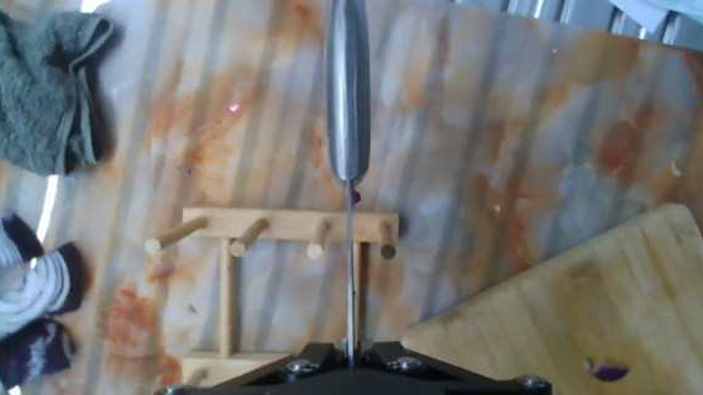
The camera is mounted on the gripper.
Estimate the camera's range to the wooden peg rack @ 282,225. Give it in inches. 16.3 in, roughly.
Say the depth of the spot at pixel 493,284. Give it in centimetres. It's 42.4 cm away.
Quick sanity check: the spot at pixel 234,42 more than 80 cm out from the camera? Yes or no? no
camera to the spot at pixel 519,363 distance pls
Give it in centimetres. 41.2 cm.
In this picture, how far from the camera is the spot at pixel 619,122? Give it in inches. Its depth is about 16.2 in.
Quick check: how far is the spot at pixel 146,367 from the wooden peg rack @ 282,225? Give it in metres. Around 0.152 m, point to point.
